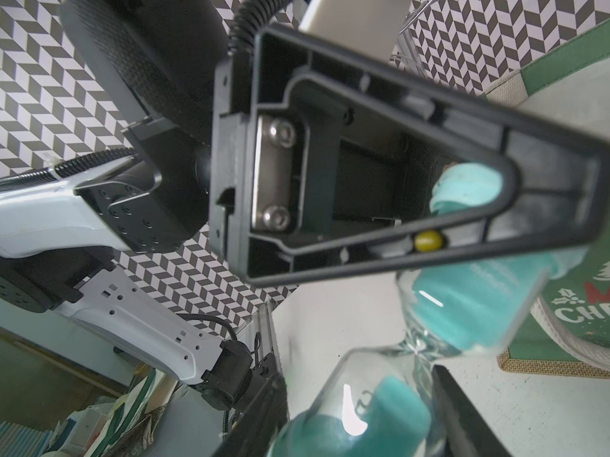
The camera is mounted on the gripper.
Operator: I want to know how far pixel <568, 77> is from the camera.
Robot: That's 23.2 centimeters.
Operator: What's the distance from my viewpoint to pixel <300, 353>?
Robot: Around 52.7 centimeters.
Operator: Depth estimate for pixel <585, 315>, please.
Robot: 15.6 centimeters or so.
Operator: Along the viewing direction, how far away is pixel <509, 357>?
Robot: Looks like 26.5 centimeters.
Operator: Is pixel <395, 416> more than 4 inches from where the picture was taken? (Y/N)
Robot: N.
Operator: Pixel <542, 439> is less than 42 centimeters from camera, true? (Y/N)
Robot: Y.
